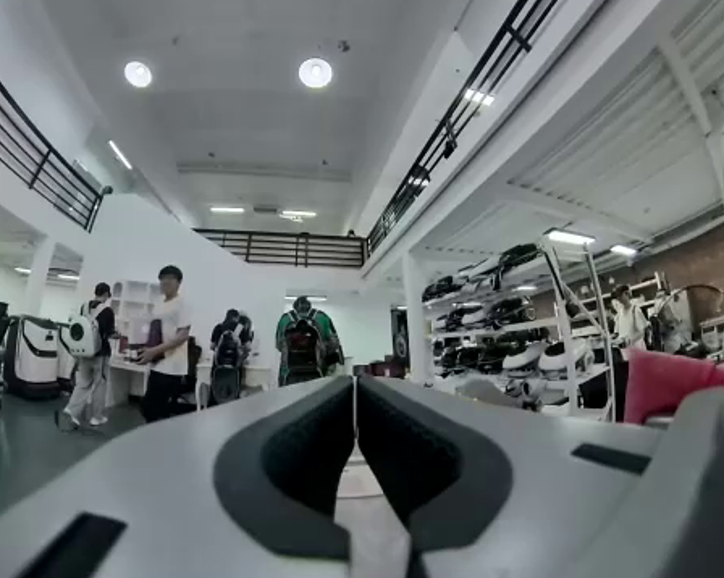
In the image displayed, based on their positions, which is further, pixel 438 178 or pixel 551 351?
pixel 438 178

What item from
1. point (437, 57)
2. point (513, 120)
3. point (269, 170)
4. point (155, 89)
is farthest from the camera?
point (269, 170)

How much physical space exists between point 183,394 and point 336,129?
587.3cm

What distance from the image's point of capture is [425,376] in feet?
9.715

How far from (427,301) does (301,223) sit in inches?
251.18

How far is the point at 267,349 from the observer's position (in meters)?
3.463

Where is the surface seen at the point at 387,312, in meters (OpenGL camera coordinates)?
(0.706, -0.665, -6.872)

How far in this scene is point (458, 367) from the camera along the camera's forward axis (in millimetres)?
2440

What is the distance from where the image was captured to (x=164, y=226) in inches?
125.79

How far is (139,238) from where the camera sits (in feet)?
9.943

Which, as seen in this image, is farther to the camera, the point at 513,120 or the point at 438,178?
the point at 438,178

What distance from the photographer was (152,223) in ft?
10.301

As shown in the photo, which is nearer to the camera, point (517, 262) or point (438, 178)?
point (517, 262)

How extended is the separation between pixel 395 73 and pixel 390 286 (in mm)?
4648

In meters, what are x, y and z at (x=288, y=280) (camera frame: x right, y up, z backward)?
(-1.593, 0.177, -5.140)

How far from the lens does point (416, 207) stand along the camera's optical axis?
2.880 metres

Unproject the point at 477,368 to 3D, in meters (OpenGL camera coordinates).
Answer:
(1.092, -0.775, -2.191)

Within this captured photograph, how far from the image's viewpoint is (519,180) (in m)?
2.133

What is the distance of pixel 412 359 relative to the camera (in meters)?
3.095

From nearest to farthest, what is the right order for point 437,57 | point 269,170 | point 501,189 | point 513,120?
point 513,120 → point 501,189 → point 437,57 → point 269,170

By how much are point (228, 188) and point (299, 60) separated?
14.655 ft

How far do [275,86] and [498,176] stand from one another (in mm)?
4480

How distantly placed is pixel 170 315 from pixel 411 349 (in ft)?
11.323
